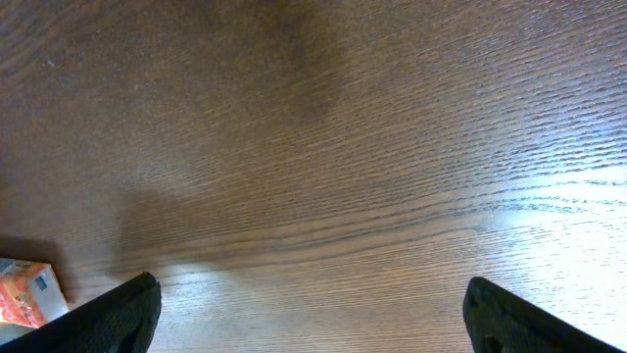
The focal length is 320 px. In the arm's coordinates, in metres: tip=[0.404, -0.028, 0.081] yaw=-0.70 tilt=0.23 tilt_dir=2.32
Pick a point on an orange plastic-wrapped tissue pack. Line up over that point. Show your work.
Orange plastic-wrapped tissue pack: at (33, 303)
Where the gripper would land: (347, 178)
Offset right in the image ≈ -0.249 m
Offset up in the image ≈ -0.130 m
Image right, in the arm's axes = (cos(yaw), sin(yaw)) = (cos(-0.70), sin(-0.70)) = (0.765, -0.644)
Image up, in the arm's axes = (-sin(yaw), cos(yaw)) = (0.644, 0.765)
Move = offset right * image right + offset up * image up = -0.249 * (0.765, -0.644) + (-0.130) * (0.644, 0.765) = (-0.274, 0.061) m
Target = tip + move = (0.404, -0.028) + (-0.274, 0.061) = (0.130, 0.033) m
Length of the move = sqrt((-0.274)^2 + 0.061^2) = 0.281 m
Already lined up (within 0.02 m)? 0.281 >= 0.02, so no
